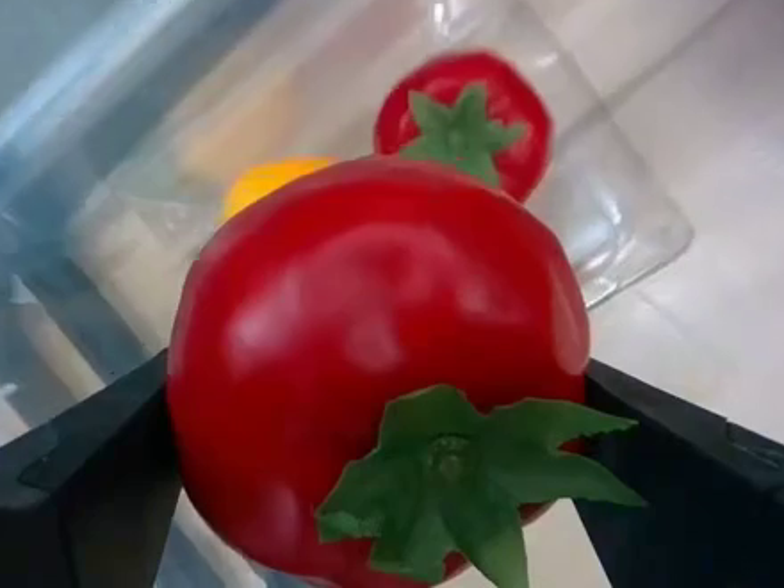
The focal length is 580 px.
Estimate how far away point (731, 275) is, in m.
0.25
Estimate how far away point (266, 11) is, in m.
0.28
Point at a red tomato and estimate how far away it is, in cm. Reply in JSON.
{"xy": [382, 285], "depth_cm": 7.3}
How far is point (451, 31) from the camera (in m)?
0.26
